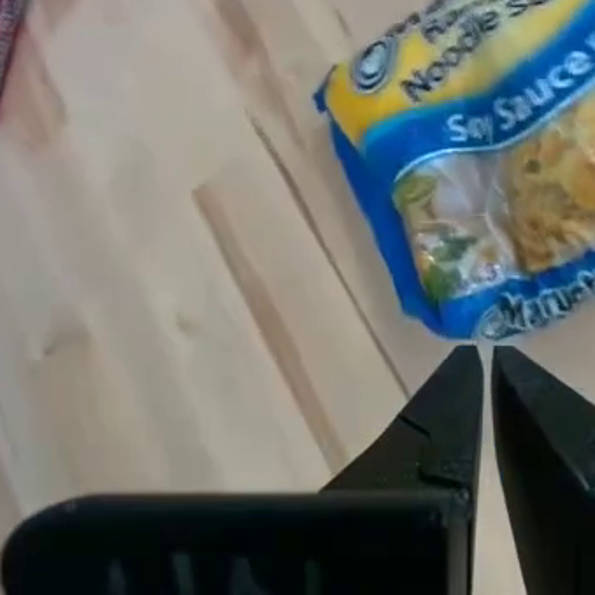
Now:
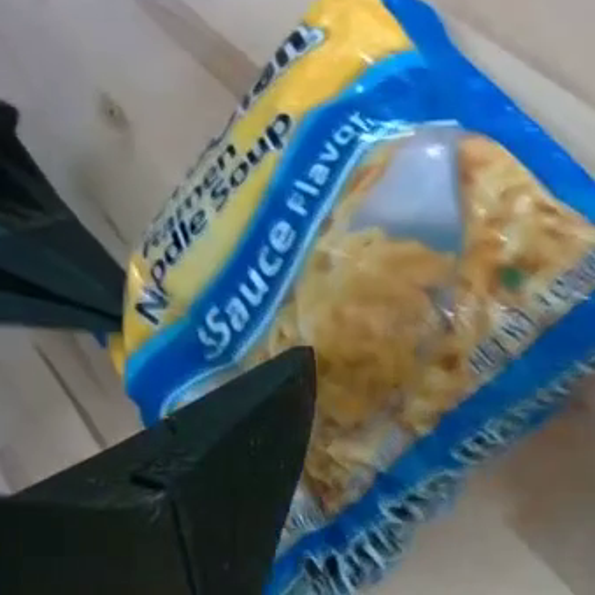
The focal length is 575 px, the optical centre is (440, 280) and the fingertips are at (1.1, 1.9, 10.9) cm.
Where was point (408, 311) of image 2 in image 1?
out of view
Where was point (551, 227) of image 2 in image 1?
out of view
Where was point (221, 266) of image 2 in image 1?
[513, 68]
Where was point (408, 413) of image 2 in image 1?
out of view
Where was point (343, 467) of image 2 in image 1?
[563, 239]
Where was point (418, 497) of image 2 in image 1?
out of view
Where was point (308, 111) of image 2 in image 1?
out of view
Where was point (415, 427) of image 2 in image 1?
out of view
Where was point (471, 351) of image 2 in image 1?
out of view
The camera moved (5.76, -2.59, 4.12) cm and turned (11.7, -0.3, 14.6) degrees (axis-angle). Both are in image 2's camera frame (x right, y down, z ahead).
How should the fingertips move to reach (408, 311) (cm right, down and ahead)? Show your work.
In image 1: out of view, so can't triangulate
Depth: about 11.3 cm
Right of the camera = (x - centre x) * depth / focal length = (408 - 440) * 11.3 / 575 = -0.6 cm
Down from the camera = (y - centre y) * depth / focal length = (311 - 280) * 11.3 / 575 = 0.6 cm
Offset = (right, down, depth) - fingertips = (-0.6, 0.6, 11.3) - (1.1, 1.9, 10.9) = (-1.7, -1.3, 0.4) cm
Is that point where the fingertips would close? maybe
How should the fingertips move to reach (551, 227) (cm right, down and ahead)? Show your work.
In image 1: out of view, so can't triangulate
Depth: about 10.7 cm
Right of the camera = (x - centre x) * depth / focal length = (551 - 440) * 10.7 / 575 = 2.1 cm
Down from the camera = (y - centre y) * depth / focal length = (227 - 280) * 10.7 / 575 = -1.0 cm
Offset = (right, down, depth) - fingertips = (2.1, -1.0, 10.7) - (1.1, 1.9, 10.9) = (1.0, -2.9, -0.2) cm
Is that point where the fingertips would close? no
